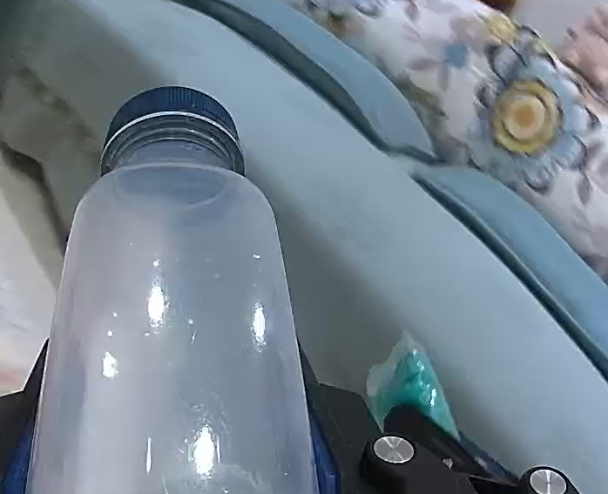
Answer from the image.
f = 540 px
Q: The spot at pixel (500, 374) and the spot at pixel (226, 242): which of them is farther from the lens? Reply in plain English.
A: The spot at pixel (500, 374), by depth.
Q: Tell me how far into the scene the spot at pixel (377, 162) sits, measured from the camera. I need it in meters. Reply in plain English.
A: Looks like 0.906 m.
Q: What distance separates the spot at pixel (584, 81) from the camera (meters)? Reply in plain English.
A: Maybe 1.093 m.
Q: Find the depth of the spot at pixel (500, 458). I need it in meters. Reply in plain English.
A: 0.552 m.
Q: Estimate depth: the spot at pixel (334, 188). I need it in meters. Reply in plain English.
A: That's 0.746 m.
Q: What's the depth to the spot at pixel (126, 287) (meters)? Reply in plain English.
A: About 0.097 m.
